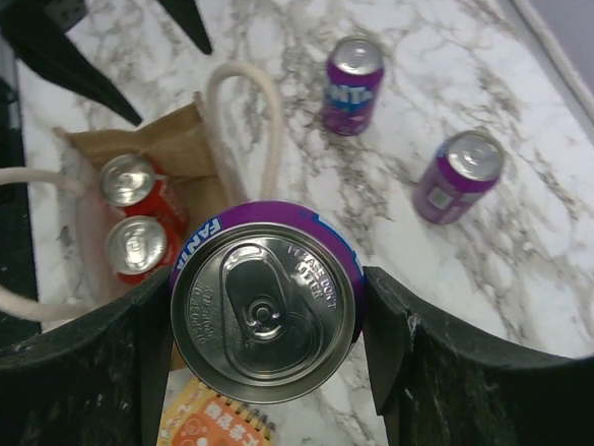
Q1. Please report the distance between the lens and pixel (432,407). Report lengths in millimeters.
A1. 77 millimeters

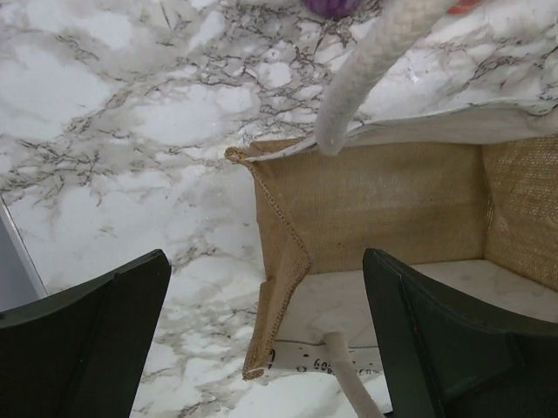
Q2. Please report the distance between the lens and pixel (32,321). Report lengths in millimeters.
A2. 70 millimeters

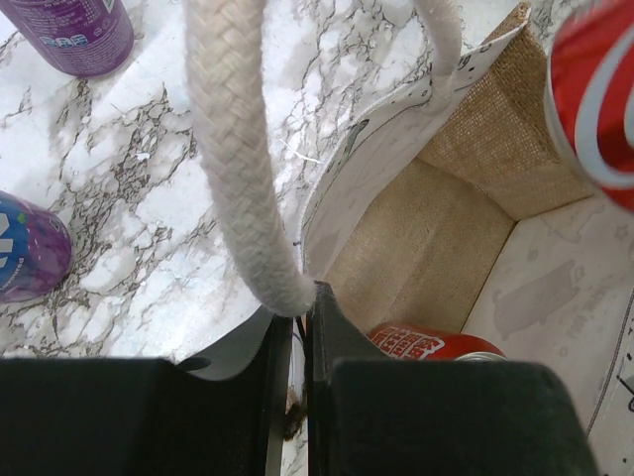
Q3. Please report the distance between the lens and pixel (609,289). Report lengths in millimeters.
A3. 208 millimeters

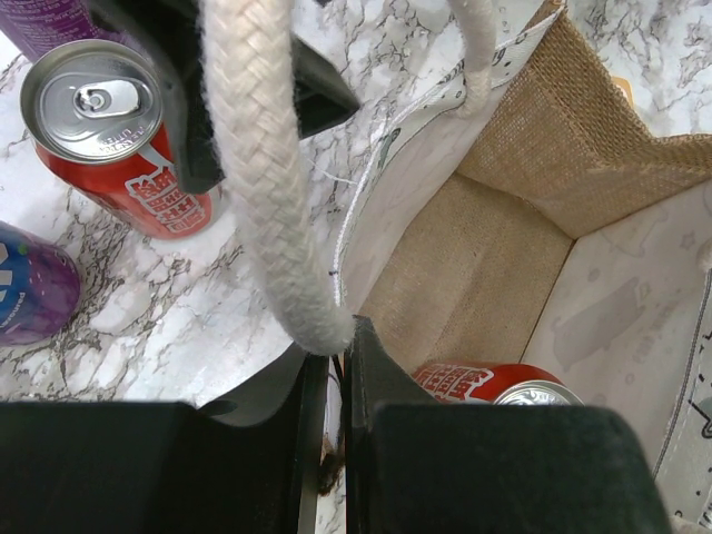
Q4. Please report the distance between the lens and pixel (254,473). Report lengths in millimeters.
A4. 52 millimeters

